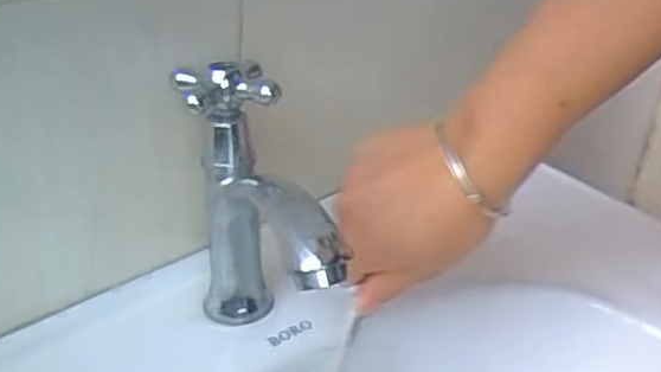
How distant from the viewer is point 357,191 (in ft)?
1.313

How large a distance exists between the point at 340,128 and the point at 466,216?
0.173 metres

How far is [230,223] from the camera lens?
1.382 feet

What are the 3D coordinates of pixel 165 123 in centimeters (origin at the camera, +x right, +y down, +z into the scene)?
(-9.4, -3.5, 46.4)

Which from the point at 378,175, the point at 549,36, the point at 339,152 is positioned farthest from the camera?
the point at 339,152

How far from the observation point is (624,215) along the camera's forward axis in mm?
579

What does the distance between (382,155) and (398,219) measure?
0.035 meters

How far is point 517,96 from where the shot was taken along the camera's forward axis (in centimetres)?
35.8

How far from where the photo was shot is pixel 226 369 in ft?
1.406

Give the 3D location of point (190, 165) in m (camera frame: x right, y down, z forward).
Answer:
(-0.084, -0.012, 0.484)

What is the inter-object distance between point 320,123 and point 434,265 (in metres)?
0.165

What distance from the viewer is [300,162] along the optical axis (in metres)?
0.540

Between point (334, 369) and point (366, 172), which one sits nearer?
point (366, 172)

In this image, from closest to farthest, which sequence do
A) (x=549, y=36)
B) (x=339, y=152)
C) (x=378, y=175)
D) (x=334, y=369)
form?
(x=549, y=36), (x=378, y=175), (x=334, y=369), (x=339, y=152)

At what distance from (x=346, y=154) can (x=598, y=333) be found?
0.649 ft

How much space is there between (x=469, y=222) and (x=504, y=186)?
0.026m

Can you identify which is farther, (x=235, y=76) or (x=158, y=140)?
(x=158, y=140)

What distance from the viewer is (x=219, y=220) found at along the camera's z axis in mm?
422

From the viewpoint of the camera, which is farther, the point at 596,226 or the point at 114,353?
the point at 596,226

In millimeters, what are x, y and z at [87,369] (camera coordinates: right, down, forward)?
(-125, 94, 418)

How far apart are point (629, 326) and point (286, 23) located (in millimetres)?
274

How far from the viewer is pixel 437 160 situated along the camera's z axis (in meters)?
0.385

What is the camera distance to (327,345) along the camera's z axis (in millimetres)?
450
